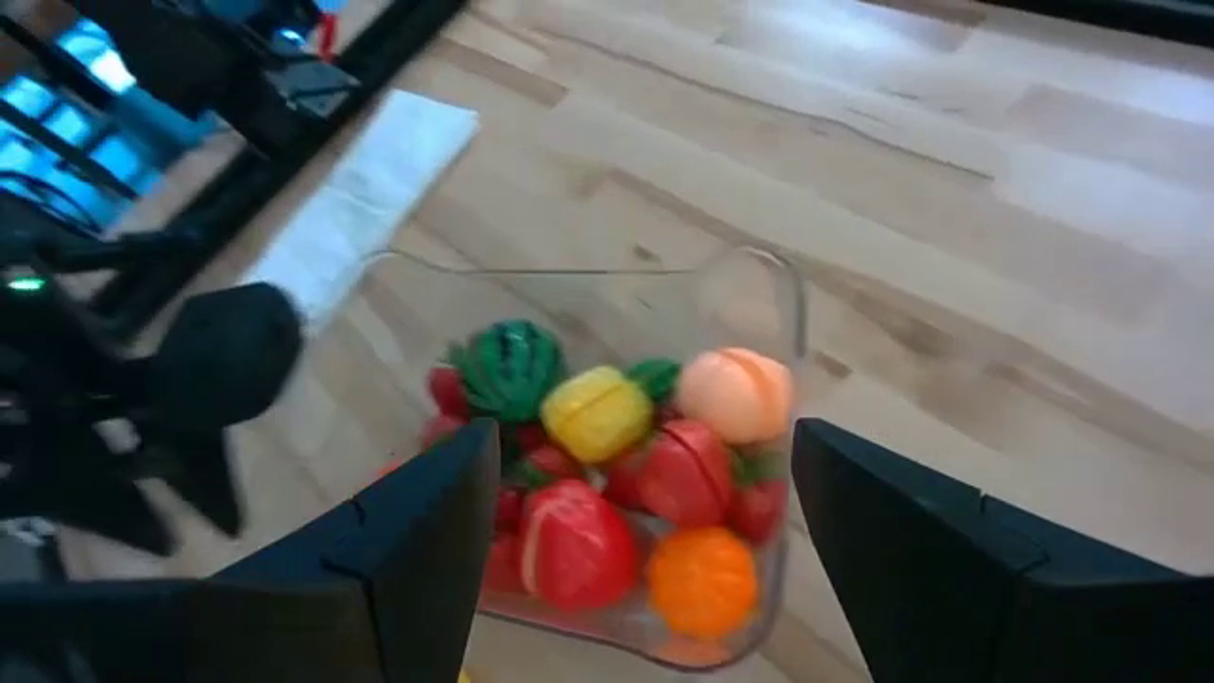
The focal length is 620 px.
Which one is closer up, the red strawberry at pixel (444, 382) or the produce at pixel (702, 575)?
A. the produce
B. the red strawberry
A.
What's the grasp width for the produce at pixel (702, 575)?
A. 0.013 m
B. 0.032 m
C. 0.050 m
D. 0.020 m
C.
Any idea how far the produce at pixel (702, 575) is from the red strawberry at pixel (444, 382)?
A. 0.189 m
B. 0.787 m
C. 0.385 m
A.
